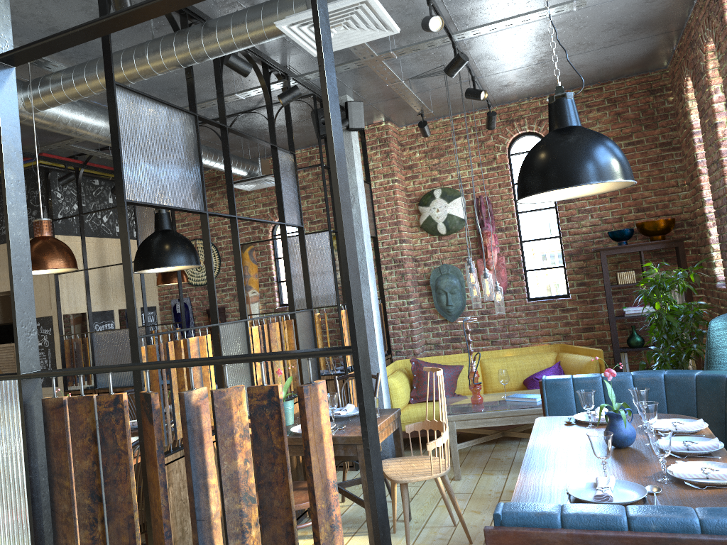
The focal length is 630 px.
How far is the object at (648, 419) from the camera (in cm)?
289.0
